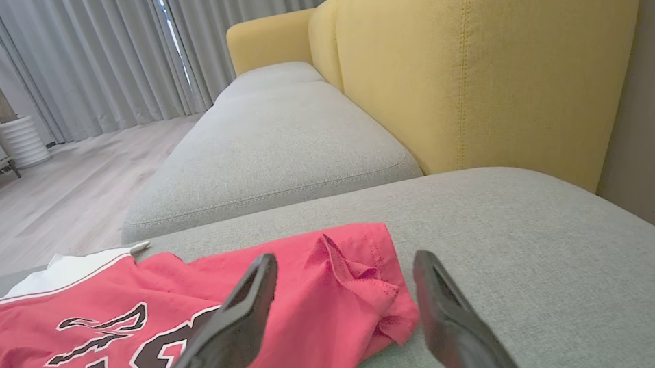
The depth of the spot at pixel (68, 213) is 166 centimetres.
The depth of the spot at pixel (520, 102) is 52 centimetres.
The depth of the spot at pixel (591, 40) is 50 centimetres.
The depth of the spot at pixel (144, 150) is 249 centimetres.
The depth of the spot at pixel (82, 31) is 319 centimetres.
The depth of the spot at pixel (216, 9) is 327 centimetres.
